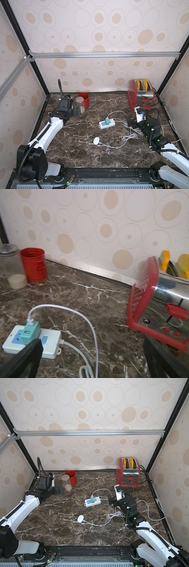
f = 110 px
lateral and vertical end effector move to the white power strip at pixel (50, 346)	left: 0.109 m and down: 0.165 m
the teal charger at pixel (30, 333) L/R of the jaws	left
end effector lateral offset to the red can at pixel (34, 264)	left: 0.239 m
